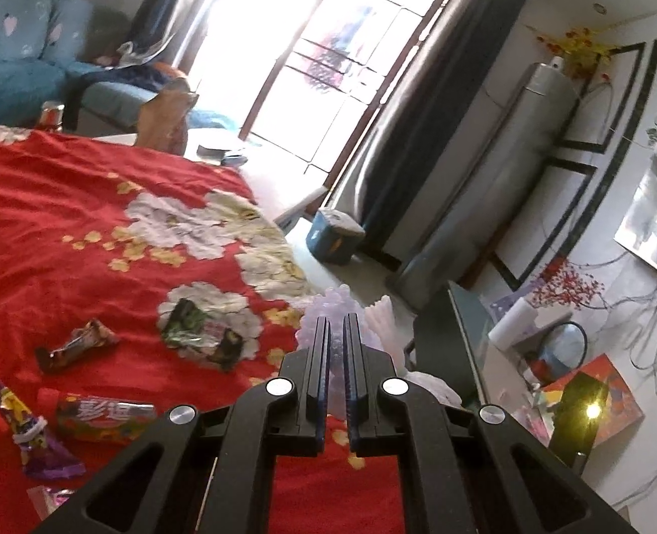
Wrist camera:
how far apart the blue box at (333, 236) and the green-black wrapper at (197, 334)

1.527 metres

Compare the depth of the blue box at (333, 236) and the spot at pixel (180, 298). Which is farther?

the blue box at (333, 236)

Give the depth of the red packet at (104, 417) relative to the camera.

0.145 metres

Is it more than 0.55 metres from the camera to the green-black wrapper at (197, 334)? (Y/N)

N

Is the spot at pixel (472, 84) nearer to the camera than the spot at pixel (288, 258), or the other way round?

the spot at pixel (288, 258)

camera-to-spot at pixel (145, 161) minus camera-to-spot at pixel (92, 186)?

0.148 metres

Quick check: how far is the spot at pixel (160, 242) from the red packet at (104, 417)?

0.244 metres

